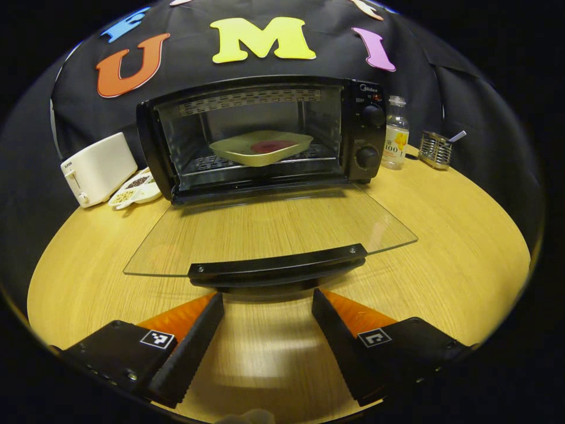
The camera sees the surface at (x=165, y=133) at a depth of 19.9 cm.
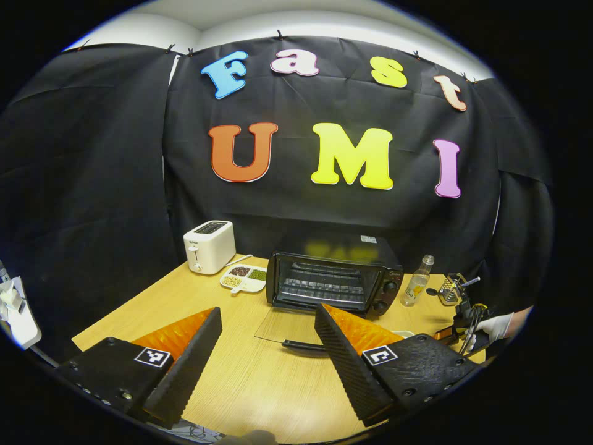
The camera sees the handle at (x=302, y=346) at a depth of 33.9 cm.
